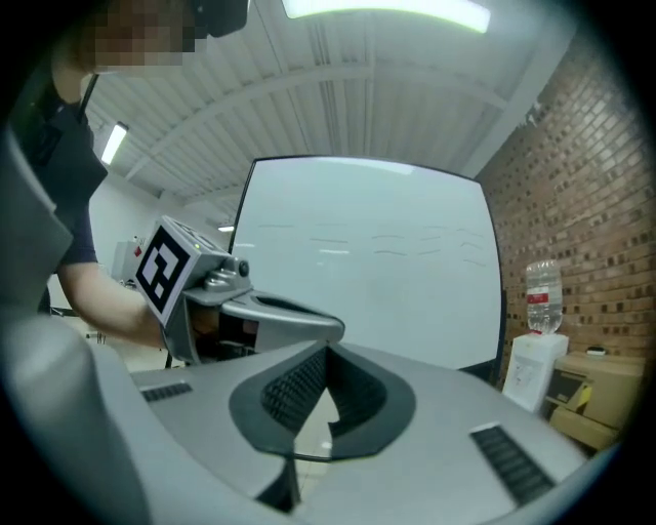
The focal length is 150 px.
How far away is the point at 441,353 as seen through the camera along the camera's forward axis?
0.427 metres

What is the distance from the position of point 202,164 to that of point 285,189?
8.624 ft

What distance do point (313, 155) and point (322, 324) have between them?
2.332ft

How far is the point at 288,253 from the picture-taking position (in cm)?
51.8

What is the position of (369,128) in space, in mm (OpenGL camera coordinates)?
(481, 1467, -1387)

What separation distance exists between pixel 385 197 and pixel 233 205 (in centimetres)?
357.7

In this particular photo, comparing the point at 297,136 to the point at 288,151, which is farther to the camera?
the point at 288,151

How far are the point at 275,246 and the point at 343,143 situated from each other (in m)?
1.835

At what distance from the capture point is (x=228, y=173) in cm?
220.5

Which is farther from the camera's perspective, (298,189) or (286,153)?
(286,153)

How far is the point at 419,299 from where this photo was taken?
0.471m

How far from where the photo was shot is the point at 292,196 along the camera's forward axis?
56.3 cm

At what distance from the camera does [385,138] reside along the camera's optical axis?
4.918 ft

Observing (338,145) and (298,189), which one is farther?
(338,145)

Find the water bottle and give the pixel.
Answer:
(543, 279)

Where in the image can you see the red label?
(538, 299)

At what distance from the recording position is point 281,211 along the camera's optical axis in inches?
21.70

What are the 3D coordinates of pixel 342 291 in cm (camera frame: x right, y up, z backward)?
(5.2, -10.2, -48.8)

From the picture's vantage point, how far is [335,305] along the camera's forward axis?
480 mm
